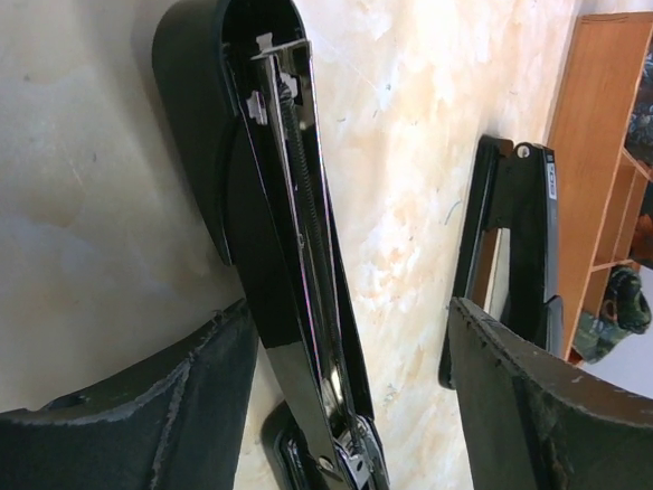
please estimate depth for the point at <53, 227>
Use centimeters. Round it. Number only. 11
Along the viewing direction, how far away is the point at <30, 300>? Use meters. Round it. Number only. 0.11
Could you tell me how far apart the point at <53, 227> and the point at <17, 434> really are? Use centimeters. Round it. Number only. 7
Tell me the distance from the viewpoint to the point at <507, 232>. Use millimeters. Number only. 262
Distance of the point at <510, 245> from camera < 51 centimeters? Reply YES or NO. YES
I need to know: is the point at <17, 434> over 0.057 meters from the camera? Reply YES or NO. NO
